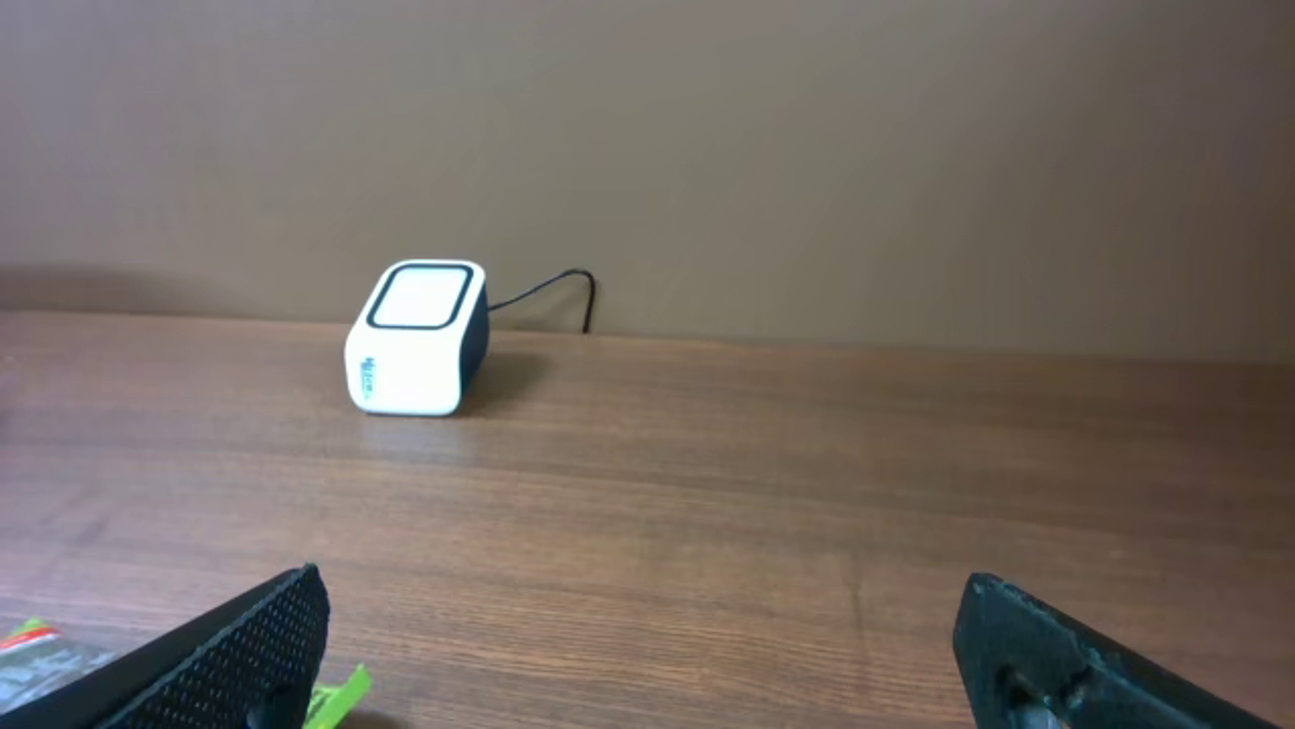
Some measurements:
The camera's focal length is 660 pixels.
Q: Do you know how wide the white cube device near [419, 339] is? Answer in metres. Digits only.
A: 0.102
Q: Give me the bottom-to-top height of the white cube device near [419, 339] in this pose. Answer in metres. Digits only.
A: 0.086
